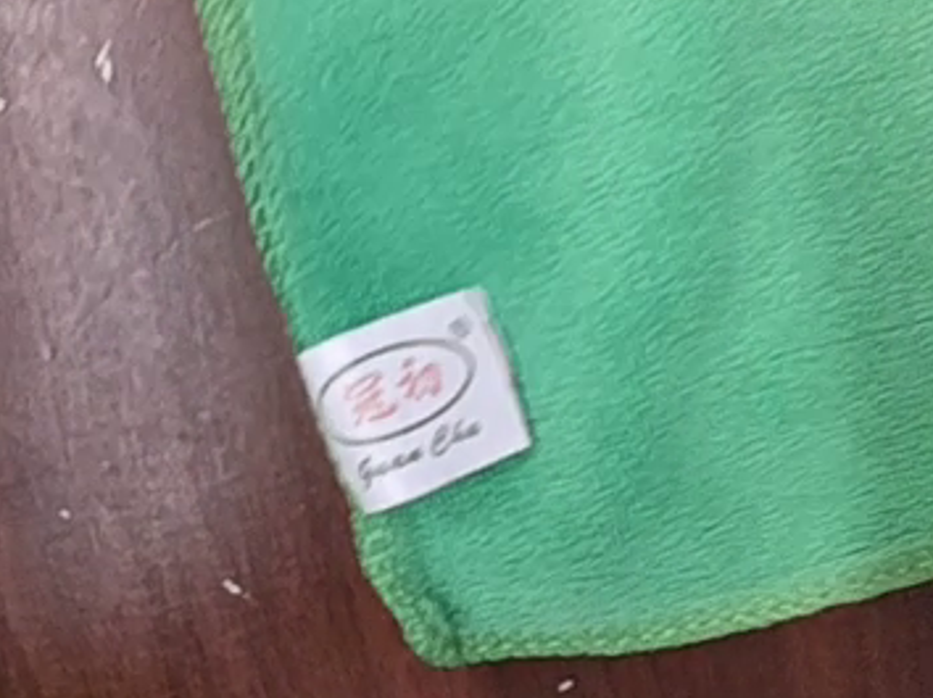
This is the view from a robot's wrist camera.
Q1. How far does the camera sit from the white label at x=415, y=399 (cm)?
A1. Roughly 13.2 cm.

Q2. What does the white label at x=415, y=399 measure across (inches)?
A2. Looks like 1.2 in.

